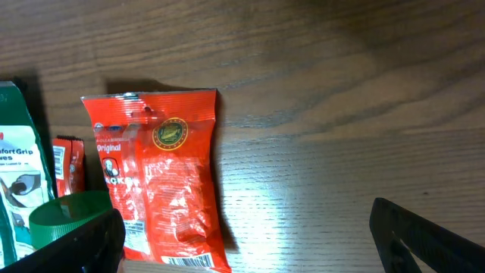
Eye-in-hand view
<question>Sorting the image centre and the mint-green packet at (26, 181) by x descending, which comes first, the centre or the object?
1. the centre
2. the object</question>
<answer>1</answer>
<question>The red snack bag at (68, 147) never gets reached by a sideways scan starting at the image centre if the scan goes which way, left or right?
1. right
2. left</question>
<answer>1</answer>
